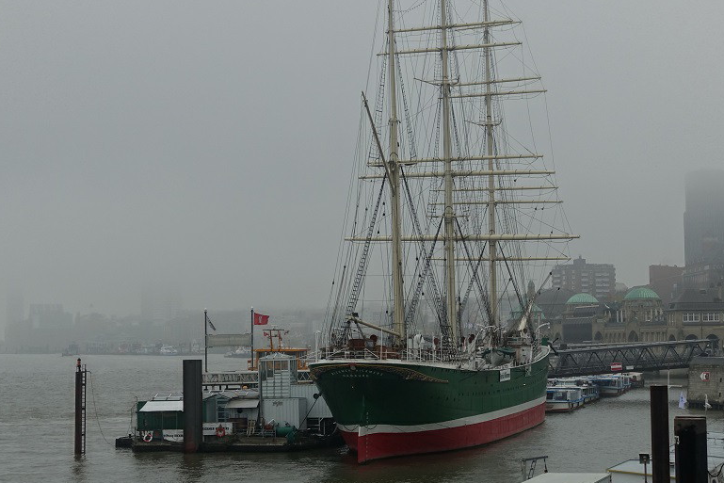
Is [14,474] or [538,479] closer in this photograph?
[538,479]

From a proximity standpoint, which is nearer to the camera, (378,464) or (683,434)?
(683,434)

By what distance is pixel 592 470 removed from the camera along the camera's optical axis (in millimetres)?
48902

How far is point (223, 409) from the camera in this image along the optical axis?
206 ft

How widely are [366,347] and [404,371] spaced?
11.0 feet

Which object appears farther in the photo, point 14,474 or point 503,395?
point 503,395

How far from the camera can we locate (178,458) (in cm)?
5643

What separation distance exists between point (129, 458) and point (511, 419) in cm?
2590

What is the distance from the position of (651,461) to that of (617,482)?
4.97 feet

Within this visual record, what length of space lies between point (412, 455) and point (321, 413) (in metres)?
8.11

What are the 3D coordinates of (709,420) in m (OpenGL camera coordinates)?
(24.75, -12.75, -74.27)

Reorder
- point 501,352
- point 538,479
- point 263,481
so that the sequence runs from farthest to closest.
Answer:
point 501,352 → point 263,481 → point 538,479

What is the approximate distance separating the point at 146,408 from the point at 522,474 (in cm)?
2457

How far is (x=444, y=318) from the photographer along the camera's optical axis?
7496 cm

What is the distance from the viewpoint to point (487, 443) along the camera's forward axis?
63199 millimetres

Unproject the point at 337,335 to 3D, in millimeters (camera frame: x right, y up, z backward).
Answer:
(-1489, -5702, -62539)

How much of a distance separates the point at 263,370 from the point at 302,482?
1599cm

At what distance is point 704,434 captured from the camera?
18746 millimetres

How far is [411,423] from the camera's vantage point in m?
54.9

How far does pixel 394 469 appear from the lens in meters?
51.5

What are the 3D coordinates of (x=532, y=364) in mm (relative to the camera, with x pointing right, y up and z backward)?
(12425, -9003, -75714)

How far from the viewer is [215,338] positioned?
78005 mm

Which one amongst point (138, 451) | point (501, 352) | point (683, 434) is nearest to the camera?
point (683, 434)
